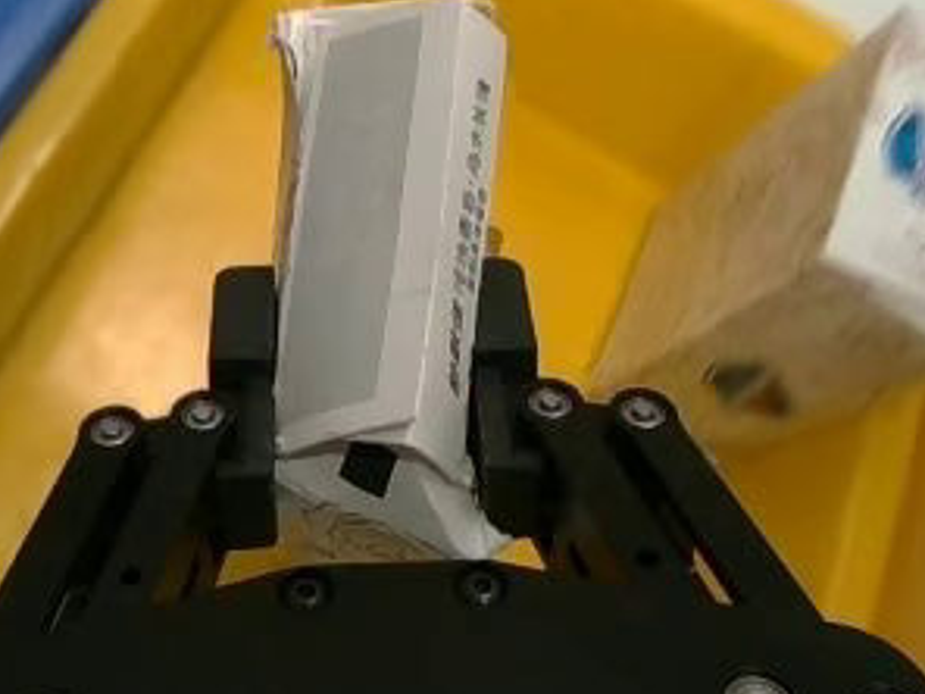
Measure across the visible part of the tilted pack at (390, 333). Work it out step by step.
Physical span ≈ 7.4 cm
Edge pixels: (390, 1), (390, 533)
Apparent span = 533 - 1 = 532 px
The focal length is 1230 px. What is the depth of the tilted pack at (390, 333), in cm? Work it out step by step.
Depth = focal length · physical span / apparent span = 1230 · 7.4 / 532 = 17.1 cm
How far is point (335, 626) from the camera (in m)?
0.119
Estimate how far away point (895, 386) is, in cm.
22.0
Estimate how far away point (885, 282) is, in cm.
20.4
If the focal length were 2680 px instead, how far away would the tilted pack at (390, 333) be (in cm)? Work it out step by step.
Depth = focal length · physical span / apparent span = 2680 · 7.4 / 532 = 37.3 cm
